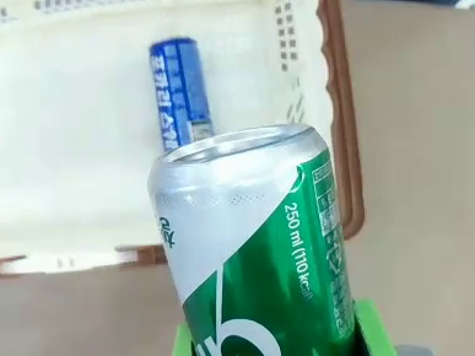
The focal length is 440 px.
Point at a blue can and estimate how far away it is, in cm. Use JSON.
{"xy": [181, 95], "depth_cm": 41.6}
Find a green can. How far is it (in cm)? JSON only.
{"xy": [264, 285], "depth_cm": 9.9}
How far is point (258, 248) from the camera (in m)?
0.097
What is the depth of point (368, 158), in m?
0.498
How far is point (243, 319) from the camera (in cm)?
10.1
